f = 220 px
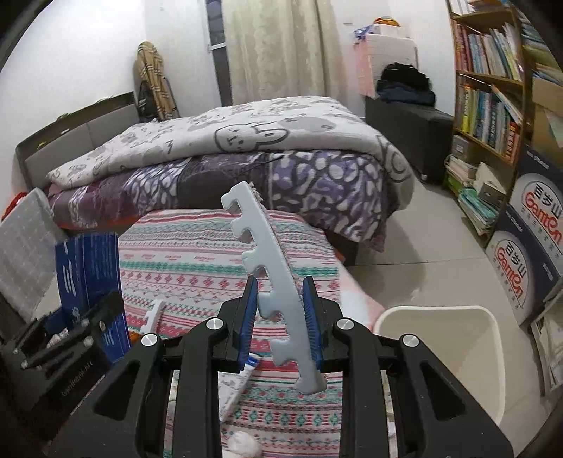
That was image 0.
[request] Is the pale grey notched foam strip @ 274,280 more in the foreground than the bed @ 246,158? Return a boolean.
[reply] true
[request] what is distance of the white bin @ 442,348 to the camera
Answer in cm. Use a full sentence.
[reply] From the lens, the white bin @ 442,348 is about 27.8 centimetres away.
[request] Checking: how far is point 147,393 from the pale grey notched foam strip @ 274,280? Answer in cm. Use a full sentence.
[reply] The real-world distance between point 147,393 and the pale grey notched foam strip @ 274,280 is approximately 9.1 centimetres.
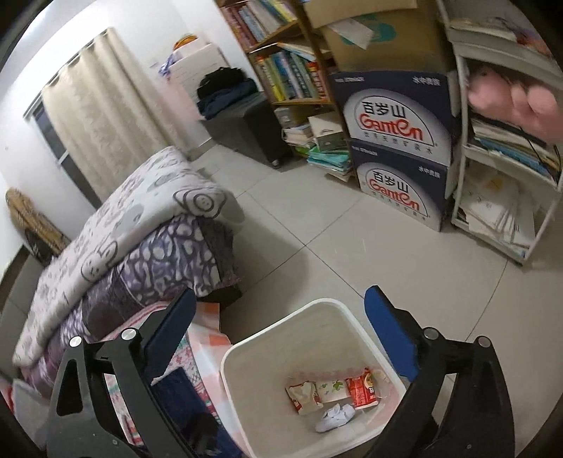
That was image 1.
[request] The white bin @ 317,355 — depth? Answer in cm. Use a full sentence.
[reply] The camera sees the white bin @ 317,355 at a depth of 39.7 centimetres.
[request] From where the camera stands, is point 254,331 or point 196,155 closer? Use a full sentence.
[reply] Of point 254,331 and point 196,155, the shallower in depth is point 254,331.
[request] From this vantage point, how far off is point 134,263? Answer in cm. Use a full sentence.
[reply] Point 134,263 sits 48.3 centimetres from the camera.
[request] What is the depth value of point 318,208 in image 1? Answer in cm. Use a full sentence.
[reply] Seen from the camera, point 318,208 in image 1 lies at a depth of 87.5 centimetres.
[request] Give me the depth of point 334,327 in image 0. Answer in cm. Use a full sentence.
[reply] From the lens, point 334,327 in image 0 is about 7.3 centimetres away.
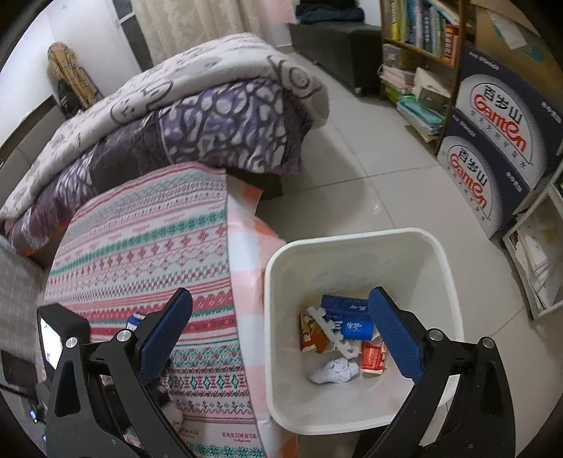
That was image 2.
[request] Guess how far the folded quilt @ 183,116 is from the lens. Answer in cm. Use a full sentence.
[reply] The camera is separated from the folded quilt @ 183,116 by 38.7 centimetres.
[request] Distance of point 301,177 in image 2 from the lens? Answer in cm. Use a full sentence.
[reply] Point 301,177 in image 2 has a depth from the camera of 69.3 centimetres.
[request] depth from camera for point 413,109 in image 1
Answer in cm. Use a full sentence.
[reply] The z-distance from the camera to point 413,109 in image 1 is 38.7 centimetres.
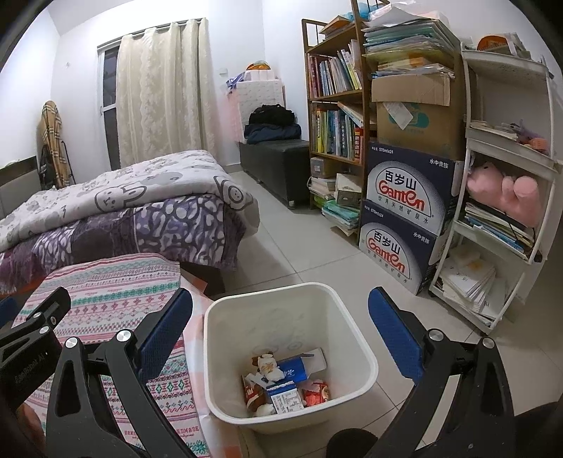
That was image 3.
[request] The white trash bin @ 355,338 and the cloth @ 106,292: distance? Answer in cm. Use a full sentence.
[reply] The white trash bin @ 355,338 and the cloth @ 106,292 sit about 49.8 centimetres from each other.
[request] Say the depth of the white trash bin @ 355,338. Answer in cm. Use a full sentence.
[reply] Measured from the camera, the white trash bin @ 355,338 is 27.6 centimetres away.
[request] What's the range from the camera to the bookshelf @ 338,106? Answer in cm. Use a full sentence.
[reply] The camera sees the bookshelf @ 338,106 at a depth of 88.5 centimetres.
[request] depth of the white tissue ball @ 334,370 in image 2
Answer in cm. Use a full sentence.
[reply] In camera coordinates, the white tissue ball @ 334,370 in image 2 has a depth of 34.9 centimetres.
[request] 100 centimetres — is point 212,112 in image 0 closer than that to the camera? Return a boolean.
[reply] false
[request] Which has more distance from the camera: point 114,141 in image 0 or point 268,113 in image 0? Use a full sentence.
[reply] Between point 114,141 in image 0 and point 268,113 in image 0, the one that lies farther from the camera is point 114,141 in image 0.
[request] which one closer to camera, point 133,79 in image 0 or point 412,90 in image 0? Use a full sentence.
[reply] When point 133,79 in image 0 and point 412,90 in image 0 are compared by distance to the camera, the closer is point 412,90 in image 0.
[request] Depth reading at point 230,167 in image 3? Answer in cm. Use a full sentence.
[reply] The camera is separated from point 230,167 in image 3 by 251.4 centimetres.
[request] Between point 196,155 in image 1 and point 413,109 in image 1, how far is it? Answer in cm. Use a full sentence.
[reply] The Euclidean distance from point 413,109 in image 1 to point 196,155 in image 1 measures 231.4 centimetres.
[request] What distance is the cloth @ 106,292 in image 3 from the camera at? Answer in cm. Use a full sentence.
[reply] Seen from the camera, the cloth @ 106,292 in image 3 lies at a depth of 34.4 centimetres.
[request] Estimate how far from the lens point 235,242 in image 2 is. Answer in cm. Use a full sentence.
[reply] Looking through the camera, point 235,242 in image 2 is about 28.1 centimetres away.
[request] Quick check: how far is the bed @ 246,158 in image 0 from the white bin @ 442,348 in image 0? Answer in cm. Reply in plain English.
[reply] Straight-line distance, the bed @ 246,158 in image 0 to the white bin @ 442,348 in image 0: 61.8 centimetres.
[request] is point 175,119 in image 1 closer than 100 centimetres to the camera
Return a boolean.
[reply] false
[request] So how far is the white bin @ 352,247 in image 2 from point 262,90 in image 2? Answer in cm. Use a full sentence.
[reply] The Euclidean distance from the white bin @ 352,247 in image 2 to point 262,90 in image 2 measures 35.9 centimetres.
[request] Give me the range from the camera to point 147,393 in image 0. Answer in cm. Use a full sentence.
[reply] Point 147,393 in image 0 is at a depth of 3.9 centimetres.
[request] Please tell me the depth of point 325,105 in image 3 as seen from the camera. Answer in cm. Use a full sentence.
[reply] The photo places point 325,105 in image 3 at a depth of 101.0 centimetres.
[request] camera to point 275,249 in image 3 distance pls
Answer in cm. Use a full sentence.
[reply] Point 275,249 in image 3 sits 99.0 centimetres from the camera.
